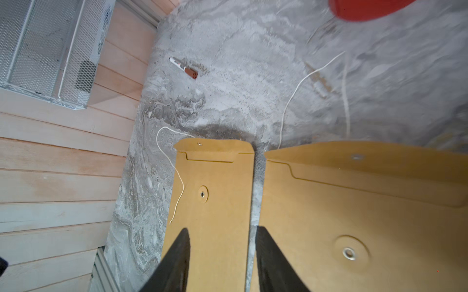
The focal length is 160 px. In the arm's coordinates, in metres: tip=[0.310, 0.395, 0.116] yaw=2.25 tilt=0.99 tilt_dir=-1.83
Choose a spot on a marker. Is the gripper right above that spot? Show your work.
Marker: at (190, 72)
Going straight down, the gripper lands at: (292, 218)
Offset right in the image: about -0.182 m
Offset up in the image: about 0.252 m
Image right, in the arm's axes = (cos(yaw), sin(yaw)) = (cos(2.25), sin(2.25)) = (-0.628, 0.778)
Image up, in the arm's axes = (-sin(yaw), cos(yaw)) = (-0.778, -0.628)
Move = offset right * image right + offset up * image up = -0.182 * (-0.628, 0.778) + 0.252 * (-0.778, -0.628) = (-0.082, -0.300) m
Goal = tip + move = (0.310, 0.395) + (-0.082, -0.300) = (0.228, 0.095) m
Distance to move = sqrt((-0.082)^2 + (-0.300)^2) = 0.311 m
Lined up (within 0.02 m)? 0.311 >= 0.02, so no
